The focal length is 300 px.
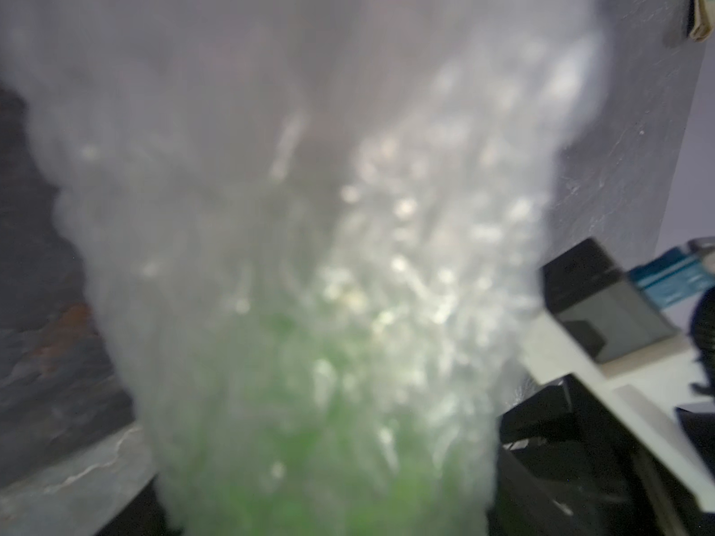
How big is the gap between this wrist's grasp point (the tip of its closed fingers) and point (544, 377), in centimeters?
7.2

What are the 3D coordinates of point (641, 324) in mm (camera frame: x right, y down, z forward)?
(89, 17, 103)

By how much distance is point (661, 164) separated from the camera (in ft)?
1.323

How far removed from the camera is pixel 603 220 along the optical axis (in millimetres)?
320

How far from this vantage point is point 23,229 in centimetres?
6.8

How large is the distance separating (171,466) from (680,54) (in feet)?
1.783

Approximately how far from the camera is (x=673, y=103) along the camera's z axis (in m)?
0.377

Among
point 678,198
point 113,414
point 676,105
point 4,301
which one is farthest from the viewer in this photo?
point 678,198

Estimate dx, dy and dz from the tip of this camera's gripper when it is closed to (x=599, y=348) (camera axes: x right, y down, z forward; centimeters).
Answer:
(8.6, -2.5, 1.0)

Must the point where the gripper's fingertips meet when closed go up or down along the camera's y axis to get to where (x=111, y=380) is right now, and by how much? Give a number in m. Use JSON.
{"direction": "up", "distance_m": 0.017}

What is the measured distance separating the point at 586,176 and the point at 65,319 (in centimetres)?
34.6

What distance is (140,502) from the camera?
59 millimetres

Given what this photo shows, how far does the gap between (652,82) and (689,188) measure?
0.281 meters

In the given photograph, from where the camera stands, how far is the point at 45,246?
7.1cm

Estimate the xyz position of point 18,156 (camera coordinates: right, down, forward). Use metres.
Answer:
(-0.081, -0.025, 0.065)

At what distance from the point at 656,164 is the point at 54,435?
22.24 inches

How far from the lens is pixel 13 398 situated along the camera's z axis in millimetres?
73

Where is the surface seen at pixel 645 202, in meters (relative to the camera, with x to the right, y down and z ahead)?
(0.353, -0.076, 0.401)

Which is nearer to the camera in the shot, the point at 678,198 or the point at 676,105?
the point at 676,105

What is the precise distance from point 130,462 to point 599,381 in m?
0.159

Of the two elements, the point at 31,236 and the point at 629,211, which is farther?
the point at 629,211

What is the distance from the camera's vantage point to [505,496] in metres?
0.068

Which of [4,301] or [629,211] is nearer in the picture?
[4,301]

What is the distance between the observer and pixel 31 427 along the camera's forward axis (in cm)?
7.7

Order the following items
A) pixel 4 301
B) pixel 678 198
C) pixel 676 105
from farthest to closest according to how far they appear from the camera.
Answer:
pixel 678 198
pixel 676 105
pixel 4 301

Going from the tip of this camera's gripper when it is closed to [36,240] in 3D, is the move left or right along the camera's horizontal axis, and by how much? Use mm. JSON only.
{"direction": "left", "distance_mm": 74}

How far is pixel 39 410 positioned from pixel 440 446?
107 millimetres
